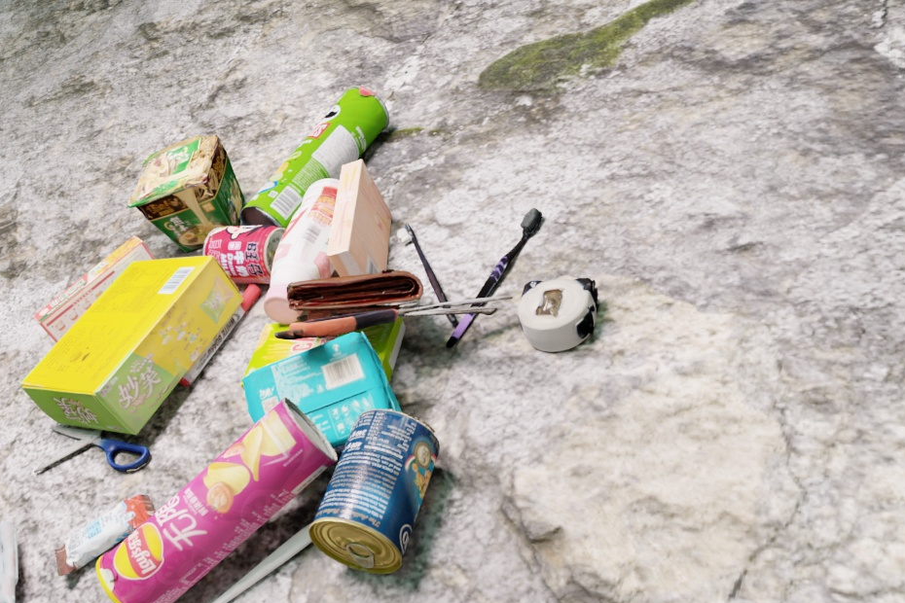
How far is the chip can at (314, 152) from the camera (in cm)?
110.1
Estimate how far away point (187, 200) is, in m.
1.087
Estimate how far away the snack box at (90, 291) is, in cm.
108.3
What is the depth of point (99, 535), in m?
0.828
